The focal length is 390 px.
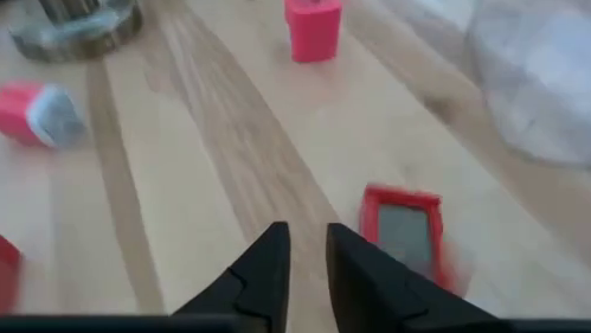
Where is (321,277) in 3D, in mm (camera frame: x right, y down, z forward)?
(11, 50, 173)

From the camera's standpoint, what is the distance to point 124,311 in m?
0.16

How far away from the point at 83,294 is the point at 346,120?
169mm

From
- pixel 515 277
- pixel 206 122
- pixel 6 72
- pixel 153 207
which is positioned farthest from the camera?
pixel 6 72

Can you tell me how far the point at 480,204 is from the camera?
19.9 cm

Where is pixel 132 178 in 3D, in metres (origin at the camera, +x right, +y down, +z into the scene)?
(-0.091, 0.007, 0.207)

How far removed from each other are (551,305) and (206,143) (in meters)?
0.19

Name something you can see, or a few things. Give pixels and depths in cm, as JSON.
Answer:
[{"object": "red plug-shaped block", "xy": [310, 17], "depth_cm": 25.0}]

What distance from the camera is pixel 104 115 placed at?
0.785 ft

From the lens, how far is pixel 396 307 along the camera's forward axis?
62 mm

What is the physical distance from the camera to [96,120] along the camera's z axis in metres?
0.24

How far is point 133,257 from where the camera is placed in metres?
0.18

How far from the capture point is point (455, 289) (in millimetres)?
170

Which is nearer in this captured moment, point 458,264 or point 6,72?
point 458,264

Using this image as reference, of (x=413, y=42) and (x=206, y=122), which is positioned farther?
(x=413, y=42)

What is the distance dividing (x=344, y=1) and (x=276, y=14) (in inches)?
2.39

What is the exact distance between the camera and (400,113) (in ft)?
0.80

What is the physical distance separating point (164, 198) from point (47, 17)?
200mm
